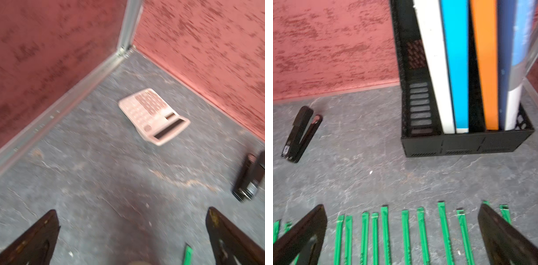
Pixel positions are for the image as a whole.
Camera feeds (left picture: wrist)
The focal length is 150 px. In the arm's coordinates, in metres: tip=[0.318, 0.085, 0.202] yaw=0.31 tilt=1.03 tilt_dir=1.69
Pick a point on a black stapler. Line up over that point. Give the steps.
Black stapler: pixel (252, 177)
Going straight down, the gripper lands at: (98, 221)
Gap right in the image ≈ 0.342 m
Gap up in the image ≈ 0.082 m
Image right, in the arm's axes = (cos(yaw), sin(yaw)) = (cos(0.31), sin(0.31)) = (0.952, 0.305)
Image up, in the arm's axes = (-sin(yaw), cos(yaw)) = (-0.305, 0.952)
Move = gap right × image right + gap up × image up = 0.342 × (0.952, 0.305) + 0.082 × (-0.305, 0.952) = (0.301, 0.182) m
Goal = tip + move = (0.318, 0.085) + (0.301, 0.182) = (0.619, 0.267) m
Distance to move = √(0.301² + 0.182²) = 0.352 m
Lined up to begin with (within 0.02 m)? 0.352 ≥ 0.02, so no
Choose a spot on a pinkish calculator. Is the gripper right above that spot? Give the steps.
Pinkish calculator: pixel (152, 116)
Going straight down, the gripper lands at: (98, 221)
Gap right in the image ≈ 0.104 m
Gap up in the image ≈ 0.205 m
Image right, in the arm's axes = (cos(yaw), sin(yaw)) = (cos(0.31), sin(0.31)) = (0.952, 0.305)
Image up, in the arm's axes = (-sin(yaw), cos(yaw)) = (-0.305, 0.952)
Move = gap right × image right + gap up × image up = 0.104 × (0.952, 0.305) + 0.205 × (-0.305, 0.952) = (0.036, 0.227) m
Goal = tip + move = (0.318, 0.085) + (0.036, 0.227) = (0.354, 0.312) m
Distance to move = √(0.036² + 0.227²) = 0.230 m
Lined up (within 0.02 m)? 0.230 ≥ 0.02, so no
